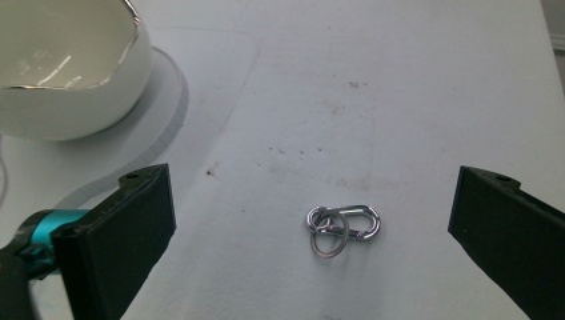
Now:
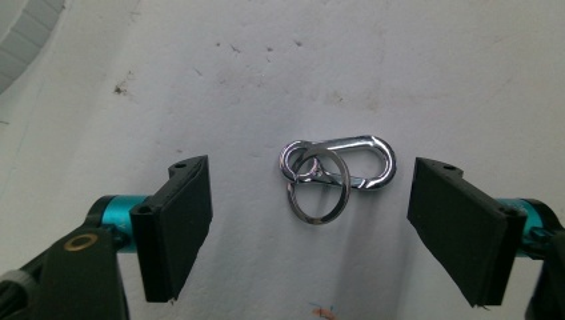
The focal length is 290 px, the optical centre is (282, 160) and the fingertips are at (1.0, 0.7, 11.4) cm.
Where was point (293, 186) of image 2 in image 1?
[314, 235]
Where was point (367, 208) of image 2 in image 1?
[362, 252]
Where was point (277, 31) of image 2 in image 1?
[307, 142]
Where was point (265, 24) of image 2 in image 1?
[300, 138]
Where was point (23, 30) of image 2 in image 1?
[162, 138]
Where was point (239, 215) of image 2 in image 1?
[279, 253]
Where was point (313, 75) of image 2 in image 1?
[328, 168]
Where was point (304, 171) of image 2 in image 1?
[322, 225]
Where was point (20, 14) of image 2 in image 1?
[163, 130]
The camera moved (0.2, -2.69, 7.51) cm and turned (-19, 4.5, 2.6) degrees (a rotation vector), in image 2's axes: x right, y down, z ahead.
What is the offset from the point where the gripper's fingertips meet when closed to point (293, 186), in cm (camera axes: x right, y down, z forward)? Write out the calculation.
In image 1: (314, 235)
Lens distortion: small
With the camera's turn undone = (314, 235) rotated by (19, -4.5, -2.6) degrees = (291, 136)
Shift in y = 136 - 186 = -50 px
Pixels from centre = 136 - 160 = -24 px
Depth = (focal length * move down - pixels from centre * move ahead) / shift = (290 * (-2.69) - (-24) * 7.51) / (-50) = (-780.1 - (-180.24)) / (-50) = -599.86 / (-50) = 12.0 cm
Right of the camera = (x - centre x) * depth / focal length = (293 - 282) * 12.0 / 290 = 0.5 cm
Down from the camera = (y - centre y) * depth / focal length = (186 - 160) * 12.0 / 290 = 1.1 cm
Offset = (right, down, depth) - fingertips = (0.5, 1.1, 12.0) - (1.0, 0.7, 11.4) = (-0.5, 0.4, 0.6) cm
Would the fingertips close on that exact spot? maybe
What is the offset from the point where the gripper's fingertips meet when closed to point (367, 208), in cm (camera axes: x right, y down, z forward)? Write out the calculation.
In image 1: (362, 252)
Lens distortion: small
With the camera's turn undone = (362, 252) rotated by (19, -4.5, -2.6) degrees = (337, 149)
Shift in y = 149 - 208 = -59 px
Pixels from centre = 149 - 160 = -11 px
Depth = (focal length * move down - pixels from centre * move ahead) / shift = (290 * (-2.69) - (-11) * 7.51) / (-59) = (-780.1 - (-82.61)) / (-59) = -697.49 / (-59) = 11.8 cm
Right of the camera = (x - centre x) * depth / focal length = (367 - 282) * 11.8 / 290 = 3.5 cm
Down from the camera = (y - centre y) * depth / focal length = (208 - 160) * 11.8 / 290 = 2.0 cm
Offset = (right, down, depth) - fingertips = (3.5, 2.0, 11.8) - (1.0, 0.7, 11.4) = (2.5, 1.3, 0.4) cm
Would the fingertips close on that exact spot? maybe
